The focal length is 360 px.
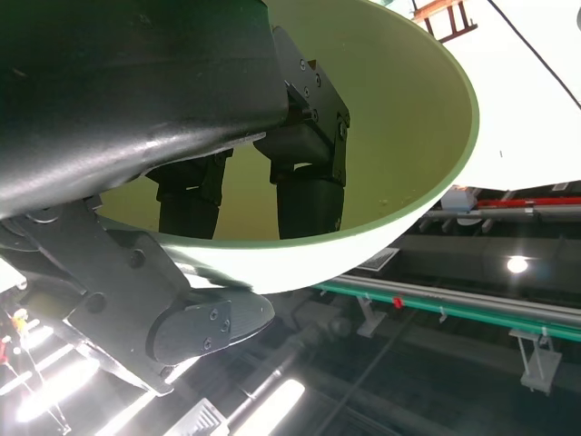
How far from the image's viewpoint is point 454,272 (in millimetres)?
2913

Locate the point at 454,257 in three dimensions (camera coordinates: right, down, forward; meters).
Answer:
(1.262, 0.307, 2.839)

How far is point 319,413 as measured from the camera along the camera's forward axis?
2679 mm

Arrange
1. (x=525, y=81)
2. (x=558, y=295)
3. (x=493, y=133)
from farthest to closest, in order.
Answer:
(x=558, y=295) → (x=493, y=133) → (x=525, y=81)

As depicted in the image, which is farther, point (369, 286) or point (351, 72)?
point (369, 286)

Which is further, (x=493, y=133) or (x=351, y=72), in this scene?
(x=493, y=133)

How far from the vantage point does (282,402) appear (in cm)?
285.2

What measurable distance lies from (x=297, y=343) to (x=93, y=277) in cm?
336.5

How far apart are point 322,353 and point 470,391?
1180 mm

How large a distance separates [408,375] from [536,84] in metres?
2.029

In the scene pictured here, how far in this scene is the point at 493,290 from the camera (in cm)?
267.8

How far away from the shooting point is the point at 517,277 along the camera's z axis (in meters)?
2.553

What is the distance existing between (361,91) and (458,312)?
8.145 feet

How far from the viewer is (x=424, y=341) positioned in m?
2.701

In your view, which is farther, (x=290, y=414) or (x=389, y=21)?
(x=290, y=414)

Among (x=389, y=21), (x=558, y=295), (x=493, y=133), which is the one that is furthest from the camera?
(x=558, y=295)

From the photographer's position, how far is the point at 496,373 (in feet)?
7.561

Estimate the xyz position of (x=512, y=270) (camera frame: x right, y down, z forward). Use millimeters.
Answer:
(1562, 370, 2554)

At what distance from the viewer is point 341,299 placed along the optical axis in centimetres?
338.5

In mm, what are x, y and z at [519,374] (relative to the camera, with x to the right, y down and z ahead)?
(1419, 989, 2237)

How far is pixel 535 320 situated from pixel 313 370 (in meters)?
1.684

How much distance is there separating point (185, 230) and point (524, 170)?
1990mm

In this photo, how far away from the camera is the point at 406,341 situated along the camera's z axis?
2769 millimetres
